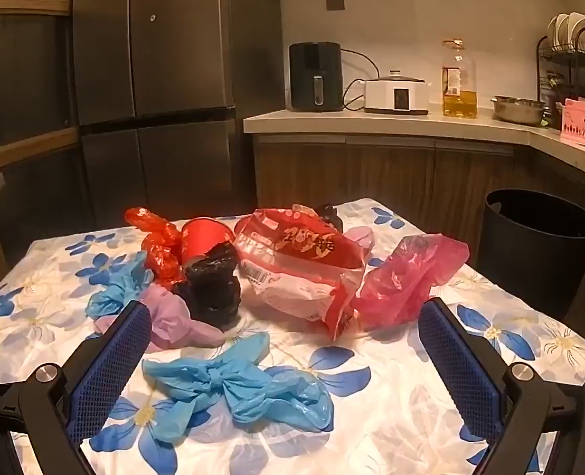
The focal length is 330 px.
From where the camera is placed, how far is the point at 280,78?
1.391 meters

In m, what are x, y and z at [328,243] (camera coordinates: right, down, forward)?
(0.035, 0.006, 0.323)

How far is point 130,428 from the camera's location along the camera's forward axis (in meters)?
0.201

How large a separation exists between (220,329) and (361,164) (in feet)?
2.732

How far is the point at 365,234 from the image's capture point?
0.451 meters

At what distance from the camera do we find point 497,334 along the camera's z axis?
29.9 centimetres

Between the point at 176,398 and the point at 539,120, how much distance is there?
5.150ft

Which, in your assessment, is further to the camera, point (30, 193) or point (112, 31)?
point (30, 193)

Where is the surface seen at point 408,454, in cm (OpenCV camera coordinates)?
(8.9, 16.8, 19.8)

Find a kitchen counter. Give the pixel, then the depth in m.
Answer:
(391, 123), 0.938 m

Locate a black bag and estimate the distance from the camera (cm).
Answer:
(214, 286), 32.1 cm

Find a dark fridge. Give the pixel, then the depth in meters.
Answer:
(159, 44), 0.861 meters

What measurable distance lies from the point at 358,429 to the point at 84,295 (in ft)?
1.189

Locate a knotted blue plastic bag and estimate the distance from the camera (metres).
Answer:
(233, 389), 0.241 metres

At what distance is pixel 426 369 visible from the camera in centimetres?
27.6

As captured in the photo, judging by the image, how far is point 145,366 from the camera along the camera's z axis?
0.819ft

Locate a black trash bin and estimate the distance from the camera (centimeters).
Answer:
(539,244), 36.1 centimeters

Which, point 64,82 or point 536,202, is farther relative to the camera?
point 64,82

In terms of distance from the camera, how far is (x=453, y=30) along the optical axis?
118.0 centimetres

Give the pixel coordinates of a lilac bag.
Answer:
[175,318]

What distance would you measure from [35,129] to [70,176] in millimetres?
283

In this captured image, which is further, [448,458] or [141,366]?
[141,366]

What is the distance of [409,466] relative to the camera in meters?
0.187
